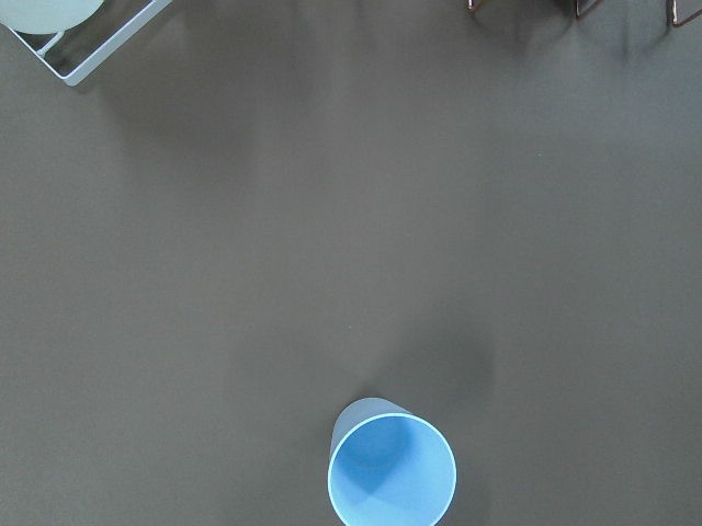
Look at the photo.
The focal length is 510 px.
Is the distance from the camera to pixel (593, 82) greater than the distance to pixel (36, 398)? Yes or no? Yes.
